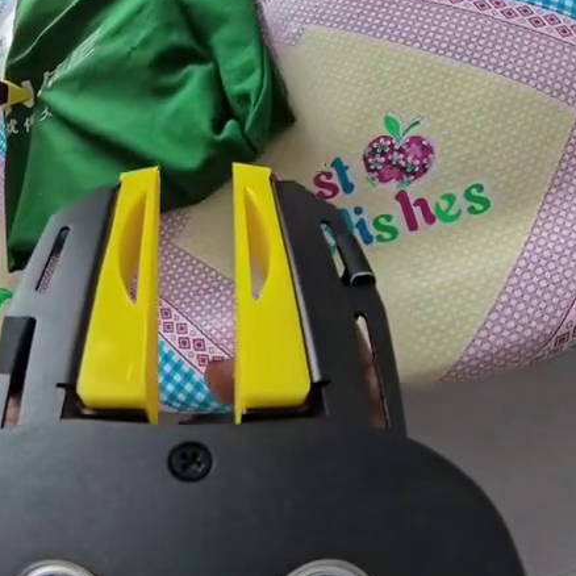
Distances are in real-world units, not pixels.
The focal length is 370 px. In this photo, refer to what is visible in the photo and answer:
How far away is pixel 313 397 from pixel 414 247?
0.521 feet

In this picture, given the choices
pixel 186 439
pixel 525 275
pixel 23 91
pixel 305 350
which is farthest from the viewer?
pixel 23 91

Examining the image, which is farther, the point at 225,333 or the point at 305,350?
the point at 225,333

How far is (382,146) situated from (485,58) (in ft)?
0.29

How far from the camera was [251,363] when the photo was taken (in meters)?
0.07

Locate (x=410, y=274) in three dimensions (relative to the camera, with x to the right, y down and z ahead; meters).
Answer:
(0.069, -0.005, 0.209)

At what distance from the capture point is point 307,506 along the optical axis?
0.05 m

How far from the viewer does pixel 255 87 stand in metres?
0.21

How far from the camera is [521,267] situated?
0.19 meters

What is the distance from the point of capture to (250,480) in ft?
0.17

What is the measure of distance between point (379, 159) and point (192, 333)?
16.3 cm

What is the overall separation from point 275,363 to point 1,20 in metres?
0.75

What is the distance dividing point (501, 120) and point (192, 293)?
8.85 inches

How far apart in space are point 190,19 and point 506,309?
0.30 metres

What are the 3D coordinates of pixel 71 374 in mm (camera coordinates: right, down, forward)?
(-39, 18, 62)

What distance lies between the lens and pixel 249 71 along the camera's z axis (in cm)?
21.4

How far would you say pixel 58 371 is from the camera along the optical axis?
2.42 inches

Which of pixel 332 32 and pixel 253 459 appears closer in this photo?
pixel 253 459

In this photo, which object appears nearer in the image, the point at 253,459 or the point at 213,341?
the point at 253,459

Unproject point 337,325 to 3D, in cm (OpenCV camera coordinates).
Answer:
(1.0, 0.8, 7.9)

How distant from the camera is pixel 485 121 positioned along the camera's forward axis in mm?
188

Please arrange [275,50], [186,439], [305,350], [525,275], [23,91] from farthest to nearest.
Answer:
[23,91] → [275,50] → [525,275] → [305,350] → [186,439]

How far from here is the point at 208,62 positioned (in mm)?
224
